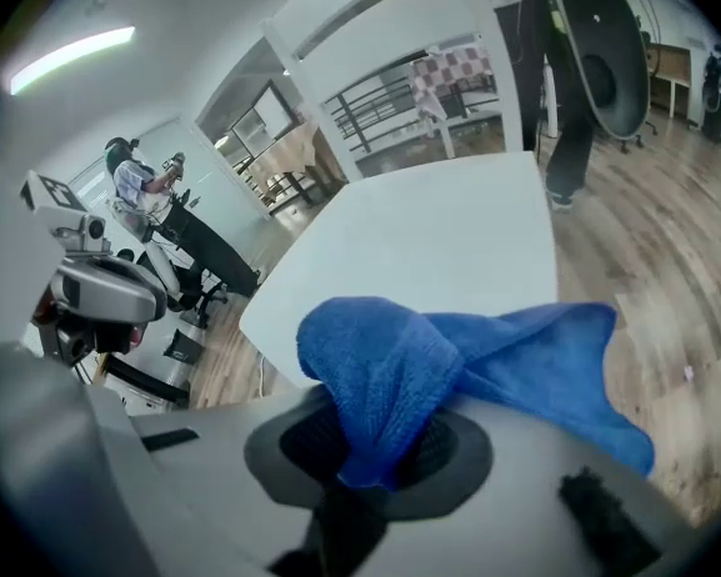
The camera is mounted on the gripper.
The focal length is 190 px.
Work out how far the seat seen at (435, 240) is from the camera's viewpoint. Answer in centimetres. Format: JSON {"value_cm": 18.2}
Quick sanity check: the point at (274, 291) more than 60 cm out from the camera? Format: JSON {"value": false}
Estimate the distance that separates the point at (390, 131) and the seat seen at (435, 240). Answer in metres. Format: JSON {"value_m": 2.719}
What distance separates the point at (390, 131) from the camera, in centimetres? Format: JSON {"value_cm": 199.9}
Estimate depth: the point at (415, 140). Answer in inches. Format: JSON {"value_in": 72.9}
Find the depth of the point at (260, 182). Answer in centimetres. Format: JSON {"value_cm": 159.8}
